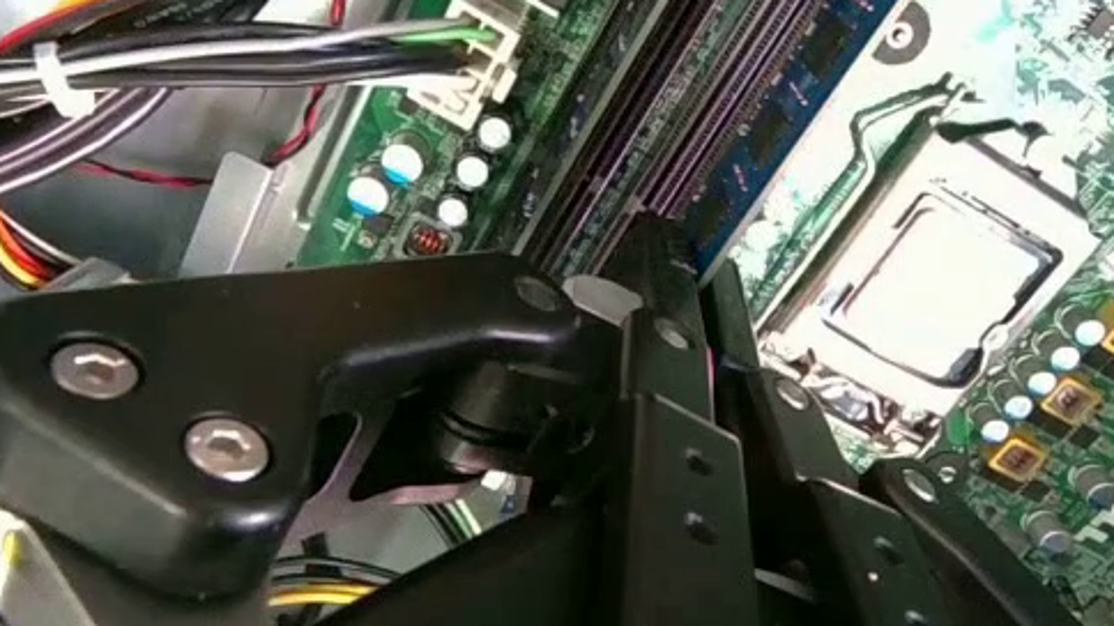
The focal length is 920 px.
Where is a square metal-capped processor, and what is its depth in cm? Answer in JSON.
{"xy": [960, 245], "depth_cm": 18.4}
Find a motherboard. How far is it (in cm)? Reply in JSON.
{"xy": [995, 100], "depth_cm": 17.3}
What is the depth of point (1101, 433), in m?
0.214
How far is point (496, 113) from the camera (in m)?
0.165
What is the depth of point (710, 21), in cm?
16.2
